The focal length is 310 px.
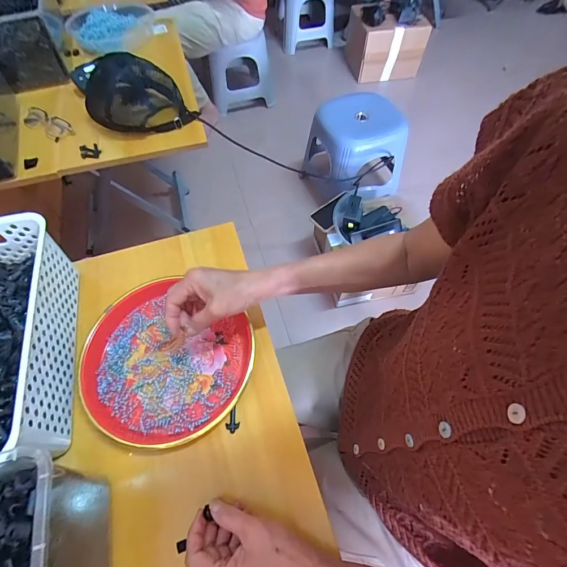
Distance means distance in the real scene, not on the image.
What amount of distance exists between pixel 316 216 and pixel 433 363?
2.499 feet

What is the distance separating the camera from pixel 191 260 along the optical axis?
1.727ft

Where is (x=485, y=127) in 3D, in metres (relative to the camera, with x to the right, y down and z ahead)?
(0.166, -0.128, 0.258)

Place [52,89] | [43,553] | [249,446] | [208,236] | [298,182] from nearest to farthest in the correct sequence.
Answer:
[43,553]
[249,446]
[208,236]
[52,89]
[298,182]

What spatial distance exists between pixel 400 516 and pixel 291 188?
41.60 inches

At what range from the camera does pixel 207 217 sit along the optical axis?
143.1 cm

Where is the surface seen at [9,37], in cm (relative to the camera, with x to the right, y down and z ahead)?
(-58.3, -52.4, 66.6)

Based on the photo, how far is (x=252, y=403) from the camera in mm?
399

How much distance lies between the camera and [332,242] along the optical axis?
0.934 metres

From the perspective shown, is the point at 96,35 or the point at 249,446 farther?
the point at 96,35

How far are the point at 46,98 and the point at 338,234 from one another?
2.635 feet

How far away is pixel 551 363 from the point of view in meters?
0.172

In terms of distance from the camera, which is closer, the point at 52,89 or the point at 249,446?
the point at 249,446

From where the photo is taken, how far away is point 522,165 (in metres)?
0.199

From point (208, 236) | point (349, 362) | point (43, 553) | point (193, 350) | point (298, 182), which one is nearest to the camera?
point (43, 553)

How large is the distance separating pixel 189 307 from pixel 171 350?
0.262 ft

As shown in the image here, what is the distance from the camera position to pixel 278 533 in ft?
0.994

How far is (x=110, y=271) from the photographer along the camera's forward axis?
0.508m

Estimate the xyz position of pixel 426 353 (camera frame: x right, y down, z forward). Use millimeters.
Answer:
(121, 59, 267)

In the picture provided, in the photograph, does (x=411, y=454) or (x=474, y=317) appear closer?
(x=474, y=317)

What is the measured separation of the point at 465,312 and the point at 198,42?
1.364 metres

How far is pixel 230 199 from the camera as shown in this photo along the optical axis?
1409 mm

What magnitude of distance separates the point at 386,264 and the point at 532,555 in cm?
27.7
